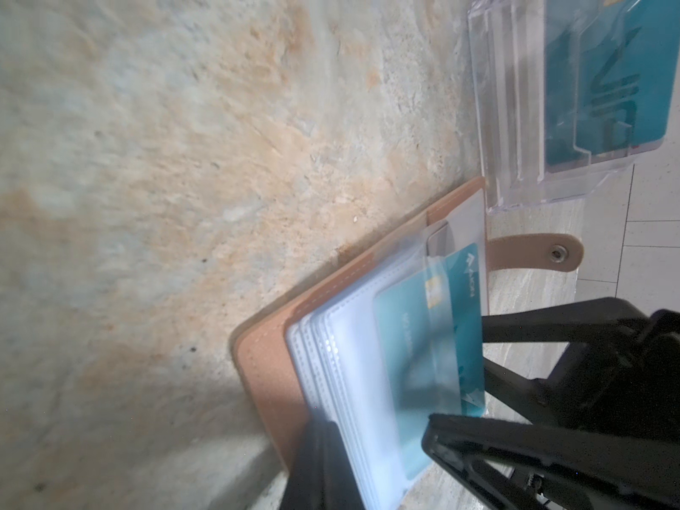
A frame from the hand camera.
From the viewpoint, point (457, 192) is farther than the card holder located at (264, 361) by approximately 2.8 in.
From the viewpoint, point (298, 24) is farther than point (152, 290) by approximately 0.9 in.
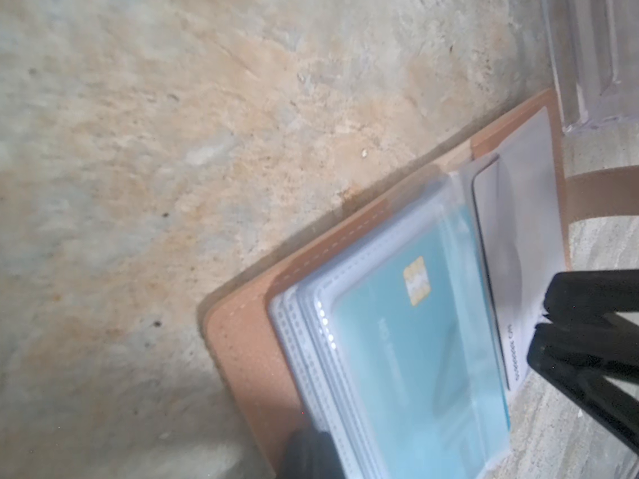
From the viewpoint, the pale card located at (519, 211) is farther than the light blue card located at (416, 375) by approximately 1.3 in.
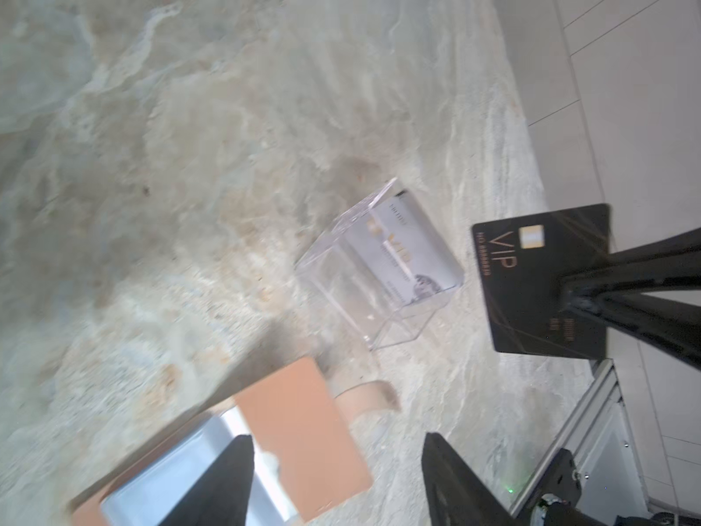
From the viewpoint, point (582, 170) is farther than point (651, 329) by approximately 13.8 in.
